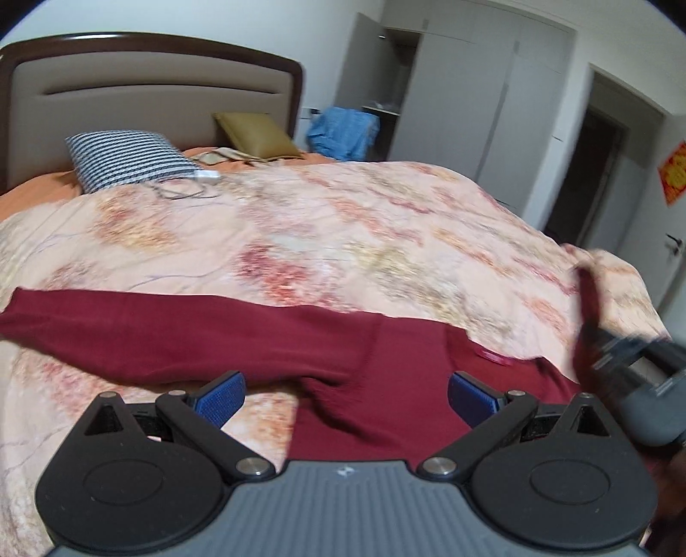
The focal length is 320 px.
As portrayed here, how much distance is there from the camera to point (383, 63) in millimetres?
2552

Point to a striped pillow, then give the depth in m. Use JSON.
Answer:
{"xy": [123, 158], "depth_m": 0.693}

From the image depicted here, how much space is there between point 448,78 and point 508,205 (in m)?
1.220

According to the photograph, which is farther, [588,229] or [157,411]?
[588,229]

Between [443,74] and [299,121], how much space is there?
131.5 centimetres

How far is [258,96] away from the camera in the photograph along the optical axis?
4.750 feet

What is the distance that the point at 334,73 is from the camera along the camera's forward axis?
213.3cm

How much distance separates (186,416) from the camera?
7.8cm

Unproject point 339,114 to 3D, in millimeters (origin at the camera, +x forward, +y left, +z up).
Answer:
(2240, 80, 1450)

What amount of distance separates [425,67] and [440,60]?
154mm

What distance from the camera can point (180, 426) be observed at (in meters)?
0.072

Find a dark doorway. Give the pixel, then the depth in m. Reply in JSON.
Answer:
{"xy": [597, 171], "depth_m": 2.901}

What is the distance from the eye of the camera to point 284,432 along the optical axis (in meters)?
0.246

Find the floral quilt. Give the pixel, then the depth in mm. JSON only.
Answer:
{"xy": [325, 231], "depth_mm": 628}

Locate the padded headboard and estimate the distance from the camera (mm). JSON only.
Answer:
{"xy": [150, 91], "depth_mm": 927}

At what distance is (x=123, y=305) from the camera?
11.58 inches

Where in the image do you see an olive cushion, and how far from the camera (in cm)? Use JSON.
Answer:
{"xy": [257, 135], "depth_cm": 135.5}

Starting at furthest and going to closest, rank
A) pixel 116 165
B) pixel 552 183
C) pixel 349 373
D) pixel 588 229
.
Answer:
1. pixel 588 229
2. pixel 552 183
3. pixel 116 165
4. pixel 349 373

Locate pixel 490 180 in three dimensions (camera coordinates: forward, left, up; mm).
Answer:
(2369, -1178, 978)

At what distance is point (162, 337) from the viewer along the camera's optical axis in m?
0.280

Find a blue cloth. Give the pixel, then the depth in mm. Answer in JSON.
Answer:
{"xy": [343, 130], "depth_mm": 2254}

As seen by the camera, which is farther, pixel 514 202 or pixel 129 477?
pixel 514 202

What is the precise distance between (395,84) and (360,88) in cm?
66.3
